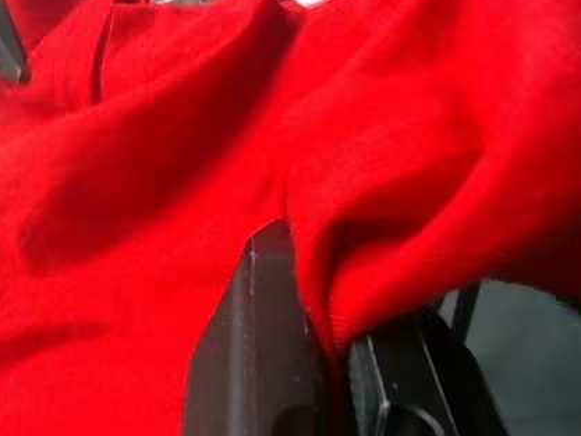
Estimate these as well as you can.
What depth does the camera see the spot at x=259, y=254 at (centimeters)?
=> Roughly 7.0 cm.
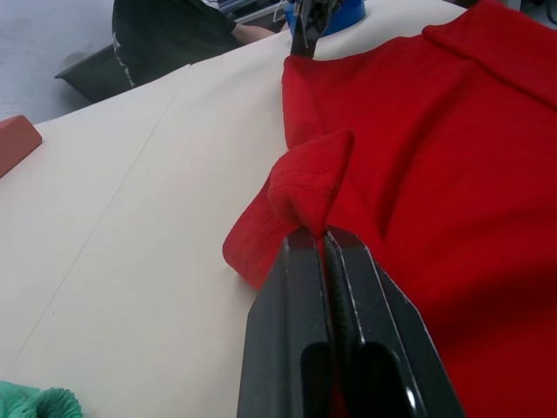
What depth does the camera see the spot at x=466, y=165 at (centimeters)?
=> Roughly 18.1 cm.
